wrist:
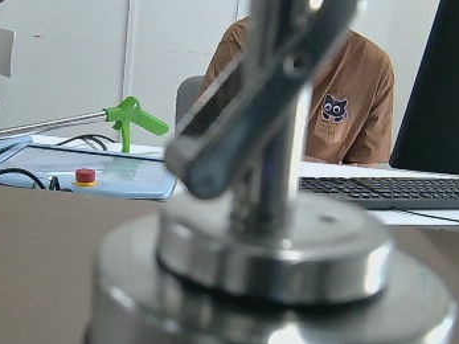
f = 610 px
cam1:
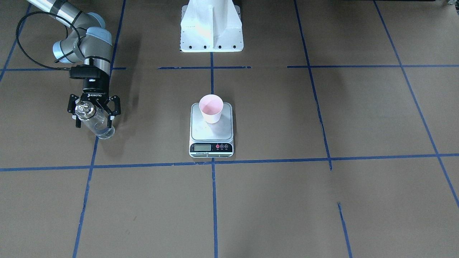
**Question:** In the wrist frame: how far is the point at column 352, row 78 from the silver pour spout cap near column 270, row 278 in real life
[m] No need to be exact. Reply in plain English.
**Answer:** That's roughly 1.51 metres.

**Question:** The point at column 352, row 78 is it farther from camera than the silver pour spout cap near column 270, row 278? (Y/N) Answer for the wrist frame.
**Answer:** Y

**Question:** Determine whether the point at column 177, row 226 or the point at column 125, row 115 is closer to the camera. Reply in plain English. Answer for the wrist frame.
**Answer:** The point at column 177, row 226 is in front.

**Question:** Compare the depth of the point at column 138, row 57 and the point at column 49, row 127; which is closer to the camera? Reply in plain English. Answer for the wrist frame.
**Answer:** It looks like the point at column 49, row 127 is nearer.

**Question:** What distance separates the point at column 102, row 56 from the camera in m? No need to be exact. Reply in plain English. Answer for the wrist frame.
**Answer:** Around 2.45 metres.

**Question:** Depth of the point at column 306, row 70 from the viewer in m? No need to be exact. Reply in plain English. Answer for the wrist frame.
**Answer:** It's roughly 0.08 metres from the lens.

